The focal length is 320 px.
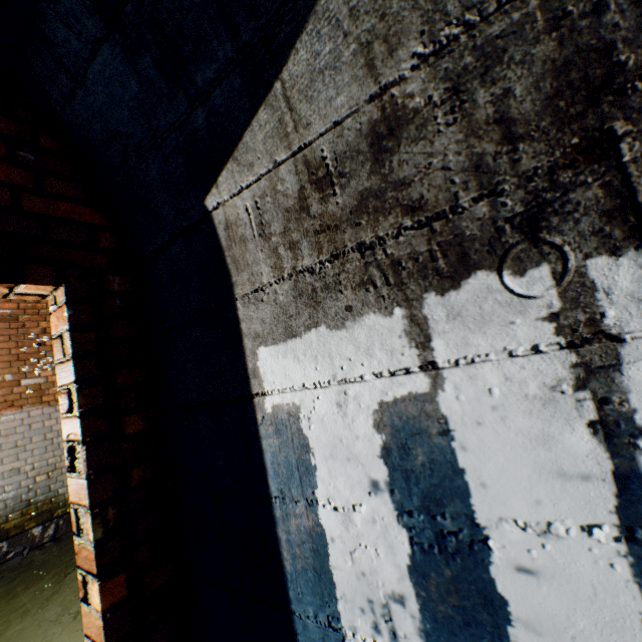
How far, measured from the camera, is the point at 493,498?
2.21ft

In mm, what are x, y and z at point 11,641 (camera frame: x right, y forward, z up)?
(-2968, 3078, -3073)

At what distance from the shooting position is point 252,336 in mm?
1073

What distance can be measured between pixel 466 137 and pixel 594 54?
22 cm

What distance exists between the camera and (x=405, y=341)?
30.5 inches

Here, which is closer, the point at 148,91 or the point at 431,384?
the point at 431,384

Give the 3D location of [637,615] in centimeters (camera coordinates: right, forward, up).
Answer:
(54, 55, -51)

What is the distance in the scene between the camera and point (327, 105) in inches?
33.7

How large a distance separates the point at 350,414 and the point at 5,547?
5.85 meters

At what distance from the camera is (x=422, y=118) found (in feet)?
2.41

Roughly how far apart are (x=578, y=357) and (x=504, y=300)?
16 cm

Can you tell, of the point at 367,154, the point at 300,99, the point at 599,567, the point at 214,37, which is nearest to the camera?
the point at 599,567

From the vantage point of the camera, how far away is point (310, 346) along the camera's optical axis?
0.94 m

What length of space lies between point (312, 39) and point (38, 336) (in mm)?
5875

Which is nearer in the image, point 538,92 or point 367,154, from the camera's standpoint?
point 538,92

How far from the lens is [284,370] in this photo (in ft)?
3.27

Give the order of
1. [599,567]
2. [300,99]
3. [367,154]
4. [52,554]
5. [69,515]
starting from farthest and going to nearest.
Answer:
[69,515] > [52,554] > [300,99] > [367,154] > [599,567]

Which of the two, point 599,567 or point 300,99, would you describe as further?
point 300,99

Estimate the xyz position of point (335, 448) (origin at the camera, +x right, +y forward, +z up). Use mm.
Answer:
(41, 894, -356)

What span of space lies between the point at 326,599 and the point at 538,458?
0.73m

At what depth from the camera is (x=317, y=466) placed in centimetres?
93

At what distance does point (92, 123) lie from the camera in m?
1.27

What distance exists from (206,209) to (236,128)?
291 millimetres
